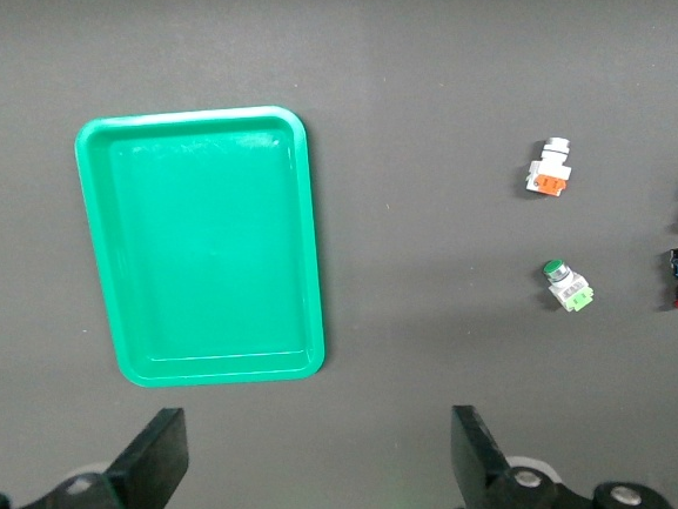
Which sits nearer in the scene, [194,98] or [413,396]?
[194,98]

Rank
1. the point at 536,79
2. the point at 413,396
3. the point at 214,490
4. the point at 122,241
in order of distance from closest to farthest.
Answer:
the point at 536,79 < the point at 122,241 < the point at 413,396 < the point at 214,490

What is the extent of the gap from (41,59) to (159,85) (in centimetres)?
13.6

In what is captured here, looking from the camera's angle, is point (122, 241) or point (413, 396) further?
point (413, 396)

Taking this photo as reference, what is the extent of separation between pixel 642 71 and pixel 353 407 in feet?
1.78

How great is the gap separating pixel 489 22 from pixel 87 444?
75.5 centimetres

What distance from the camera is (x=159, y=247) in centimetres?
57.4

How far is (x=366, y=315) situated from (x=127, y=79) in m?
0.40

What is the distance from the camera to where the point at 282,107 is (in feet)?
1.76

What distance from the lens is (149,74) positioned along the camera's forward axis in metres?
0.53

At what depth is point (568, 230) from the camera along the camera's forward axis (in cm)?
55.8

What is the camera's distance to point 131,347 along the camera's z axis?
0.58m

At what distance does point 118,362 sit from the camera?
61.0 cm

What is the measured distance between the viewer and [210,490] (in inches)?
25.58

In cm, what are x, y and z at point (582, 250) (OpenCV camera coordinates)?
(30.6, -0.4, 56.2)

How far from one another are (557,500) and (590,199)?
53.3 cm

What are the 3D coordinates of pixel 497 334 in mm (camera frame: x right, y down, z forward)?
(208, 105, 589)

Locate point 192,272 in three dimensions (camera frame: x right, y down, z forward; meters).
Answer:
(-0.185, 0.023, 0.580)

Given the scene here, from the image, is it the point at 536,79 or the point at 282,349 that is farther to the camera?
the point at 282,349

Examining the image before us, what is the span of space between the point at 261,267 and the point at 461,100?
31.3 cm

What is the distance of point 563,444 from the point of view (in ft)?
2.04

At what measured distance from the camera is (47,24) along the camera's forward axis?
52.4 centimetres

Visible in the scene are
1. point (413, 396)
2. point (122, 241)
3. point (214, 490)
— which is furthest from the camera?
point (214, 490)
